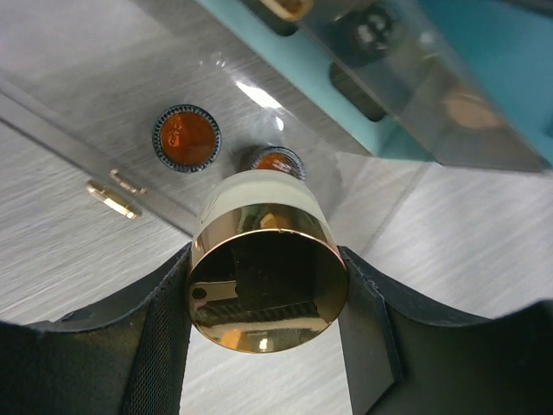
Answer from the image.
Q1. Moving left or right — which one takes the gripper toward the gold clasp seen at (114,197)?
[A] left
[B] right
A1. [A]

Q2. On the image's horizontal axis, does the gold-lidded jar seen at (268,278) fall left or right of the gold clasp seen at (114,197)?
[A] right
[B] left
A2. [A]

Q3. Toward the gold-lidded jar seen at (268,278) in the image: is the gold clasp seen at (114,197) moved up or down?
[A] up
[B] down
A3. [B]

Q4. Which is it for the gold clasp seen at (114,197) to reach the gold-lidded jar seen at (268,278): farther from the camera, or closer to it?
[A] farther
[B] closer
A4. [B]

